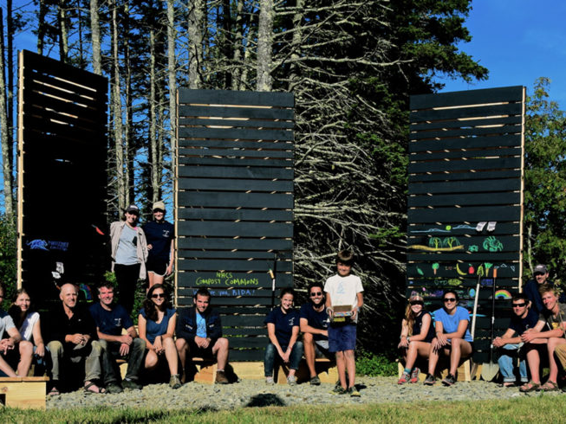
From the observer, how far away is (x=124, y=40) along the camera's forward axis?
1230 inches

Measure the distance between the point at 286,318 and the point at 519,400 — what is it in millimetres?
3352

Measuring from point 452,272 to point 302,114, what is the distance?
23.1 feet

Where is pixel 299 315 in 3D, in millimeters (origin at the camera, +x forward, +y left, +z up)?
(10137, -221, -1392)

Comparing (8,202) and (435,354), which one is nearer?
(435,354)

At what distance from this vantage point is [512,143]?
453 inches

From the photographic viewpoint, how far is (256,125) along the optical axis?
11472mm

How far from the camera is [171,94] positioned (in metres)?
22.0

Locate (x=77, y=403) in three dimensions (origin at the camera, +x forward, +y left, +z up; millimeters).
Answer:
(7836, 2143, -2002)

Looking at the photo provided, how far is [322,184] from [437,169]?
232 inches

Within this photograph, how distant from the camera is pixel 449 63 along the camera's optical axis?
18.1 meters

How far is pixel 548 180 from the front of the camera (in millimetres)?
25747

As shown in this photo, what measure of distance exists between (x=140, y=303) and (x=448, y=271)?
8566 mm

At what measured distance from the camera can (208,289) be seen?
10.9 metres

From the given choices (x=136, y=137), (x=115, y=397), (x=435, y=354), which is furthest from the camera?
(x=136, y=137)

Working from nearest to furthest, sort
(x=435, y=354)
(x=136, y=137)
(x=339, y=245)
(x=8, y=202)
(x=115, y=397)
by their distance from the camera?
(x=115, y=397) → (x=435, y=354) → (x=339, y=245) → (x=8, y=202) → (x=136, y=137)

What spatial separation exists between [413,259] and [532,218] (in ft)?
50.0

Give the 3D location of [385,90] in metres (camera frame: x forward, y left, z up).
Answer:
(17.35, -2.35, 2.80)

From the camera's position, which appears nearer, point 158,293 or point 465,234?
point 158,293

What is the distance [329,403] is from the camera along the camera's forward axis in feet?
26.0

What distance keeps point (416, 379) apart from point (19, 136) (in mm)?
6291

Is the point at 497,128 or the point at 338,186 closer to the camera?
the point at 497,128

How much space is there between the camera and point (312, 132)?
55.4ft
